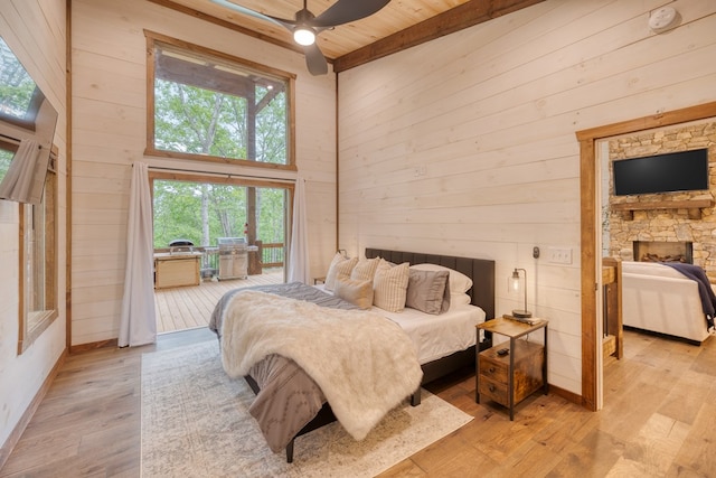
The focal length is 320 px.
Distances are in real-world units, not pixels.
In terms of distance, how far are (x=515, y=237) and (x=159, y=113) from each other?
4.42m

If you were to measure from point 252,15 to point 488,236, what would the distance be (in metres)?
2.83

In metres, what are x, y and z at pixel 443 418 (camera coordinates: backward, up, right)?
(-2.34, -1.32, 0.63)

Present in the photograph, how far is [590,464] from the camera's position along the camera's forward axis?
1.88 metres

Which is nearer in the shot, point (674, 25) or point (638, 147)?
point (674, 25)

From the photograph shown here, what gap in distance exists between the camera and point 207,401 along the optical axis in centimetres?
259

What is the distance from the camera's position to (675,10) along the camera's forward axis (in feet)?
6.63

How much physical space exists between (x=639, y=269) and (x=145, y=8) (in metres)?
6.91

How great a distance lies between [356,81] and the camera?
492cm

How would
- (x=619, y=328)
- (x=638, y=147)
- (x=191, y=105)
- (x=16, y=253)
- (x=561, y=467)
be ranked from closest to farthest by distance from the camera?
(x=561, y=467)
(x=16, y=253)
(x=619, y=328)
(x=191, y=105)
(x=638, y=147)

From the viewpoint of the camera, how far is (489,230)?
3.14 meters

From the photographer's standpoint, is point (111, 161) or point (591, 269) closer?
point (591, 269)

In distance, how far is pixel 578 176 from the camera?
2479mm

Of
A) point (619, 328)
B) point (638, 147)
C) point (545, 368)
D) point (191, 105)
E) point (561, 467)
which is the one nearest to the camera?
point (561, 467)

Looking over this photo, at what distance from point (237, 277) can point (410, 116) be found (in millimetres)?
5626

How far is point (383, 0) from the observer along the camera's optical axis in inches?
85.5

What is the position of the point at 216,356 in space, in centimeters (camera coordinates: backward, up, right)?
(-346, -128, -154)

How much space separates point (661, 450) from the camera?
197 centimetres

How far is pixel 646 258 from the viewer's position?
19.7 feet

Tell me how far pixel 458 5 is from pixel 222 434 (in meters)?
4.48

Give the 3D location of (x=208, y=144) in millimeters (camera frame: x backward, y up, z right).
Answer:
(-4336, 1282, -2037)

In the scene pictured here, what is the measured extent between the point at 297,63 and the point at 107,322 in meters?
4.38

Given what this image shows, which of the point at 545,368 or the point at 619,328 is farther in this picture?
the point at 619,328
